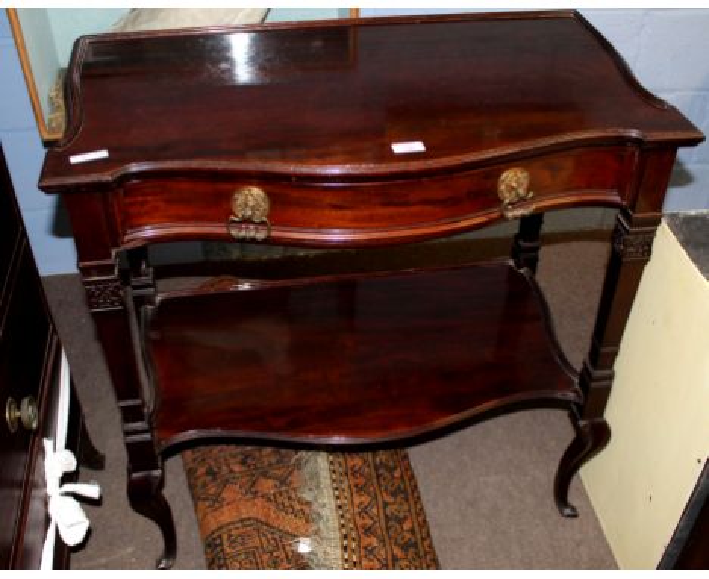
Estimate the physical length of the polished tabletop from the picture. 2.8 feet
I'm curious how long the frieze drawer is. 2.3 feet
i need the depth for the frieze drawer 5.5 feet
